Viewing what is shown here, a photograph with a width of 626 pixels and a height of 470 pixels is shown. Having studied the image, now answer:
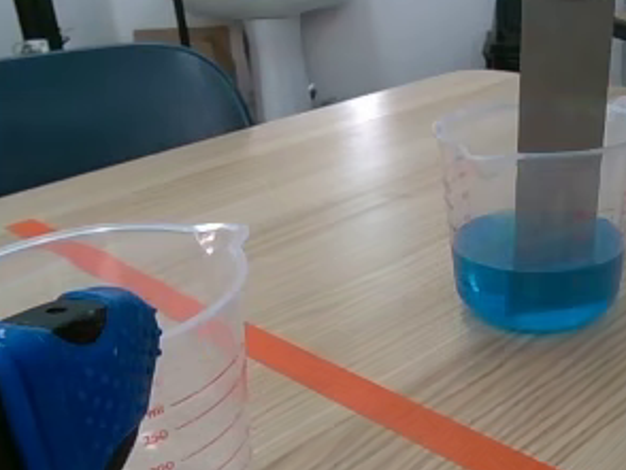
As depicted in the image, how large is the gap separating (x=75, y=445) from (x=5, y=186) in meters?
0.629

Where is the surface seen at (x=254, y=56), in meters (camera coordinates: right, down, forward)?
(-0.158, -0.500, 2.488)

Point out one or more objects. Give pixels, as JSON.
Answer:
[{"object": "beaker", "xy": [541, 166]}]

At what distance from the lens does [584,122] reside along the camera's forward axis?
13.89 inches

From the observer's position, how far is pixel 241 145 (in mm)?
712

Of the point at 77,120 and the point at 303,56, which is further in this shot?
the point at 303,56

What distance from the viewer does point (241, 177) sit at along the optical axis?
62.7 centimetres

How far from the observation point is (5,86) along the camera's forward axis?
0.700 meters

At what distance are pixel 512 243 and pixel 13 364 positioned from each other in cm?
28.4

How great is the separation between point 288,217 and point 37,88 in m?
0.287

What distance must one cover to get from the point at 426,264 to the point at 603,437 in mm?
176

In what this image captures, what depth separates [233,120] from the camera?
0.796m

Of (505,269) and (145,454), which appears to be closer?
(145,454)

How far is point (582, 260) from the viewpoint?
348mm

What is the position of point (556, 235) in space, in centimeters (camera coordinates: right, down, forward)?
(10.1, 0.0, 34.1)

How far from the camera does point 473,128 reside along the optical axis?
1.252 feet

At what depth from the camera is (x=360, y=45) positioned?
2.884 meters

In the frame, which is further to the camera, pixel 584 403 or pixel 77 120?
pixel 77 120
